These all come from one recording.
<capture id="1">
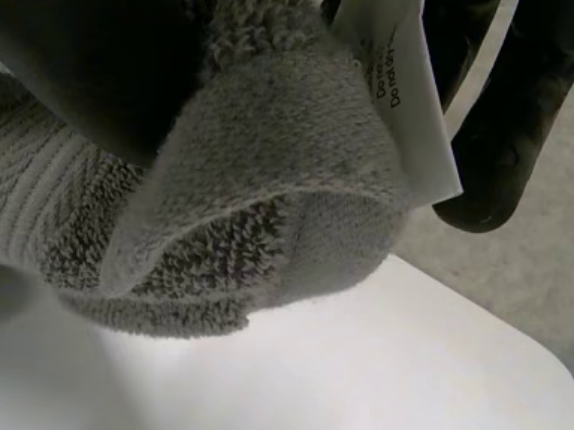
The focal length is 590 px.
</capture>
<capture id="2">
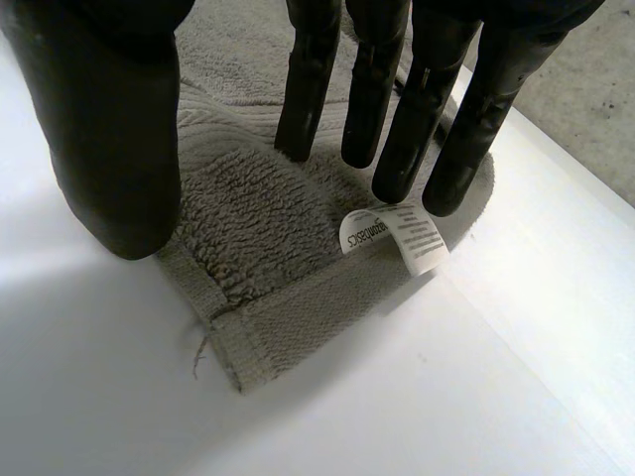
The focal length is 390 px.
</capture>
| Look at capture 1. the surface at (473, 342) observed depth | 57cm |
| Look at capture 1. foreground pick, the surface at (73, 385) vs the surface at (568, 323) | the surface at (73, 385) |
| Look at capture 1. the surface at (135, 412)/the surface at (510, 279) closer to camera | the surface at (135, 412) |
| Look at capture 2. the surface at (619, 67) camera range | 53cm |
